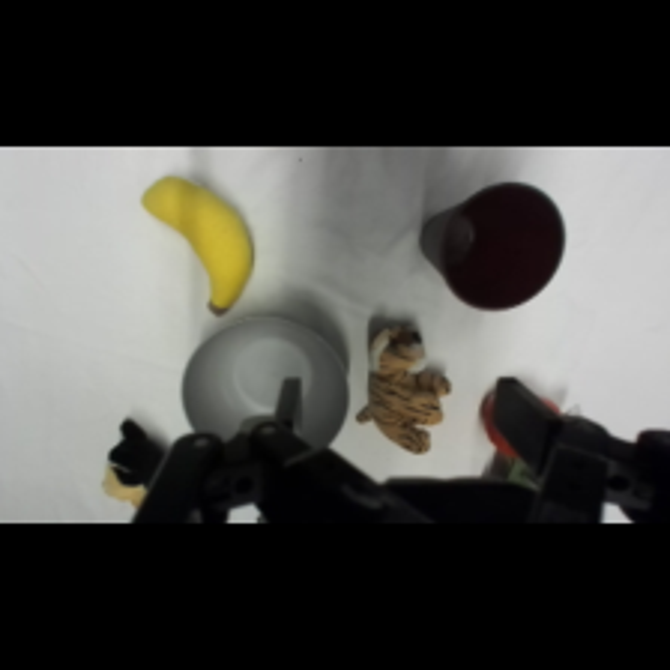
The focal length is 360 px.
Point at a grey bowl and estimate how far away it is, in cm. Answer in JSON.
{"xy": [261, 375], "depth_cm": 43.2}
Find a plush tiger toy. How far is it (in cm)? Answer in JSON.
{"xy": [402, 387], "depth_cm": 39.0}
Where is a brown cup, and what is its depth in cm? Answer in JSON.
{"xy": [501, 243], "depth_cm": 34.4}
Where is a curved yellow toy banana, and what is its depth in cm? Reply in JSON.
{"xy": [204, 240], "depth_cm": 35.3}
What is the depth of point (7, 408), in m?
0.44
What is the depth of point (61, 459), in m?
0.47
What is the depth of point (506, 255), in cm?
33.1
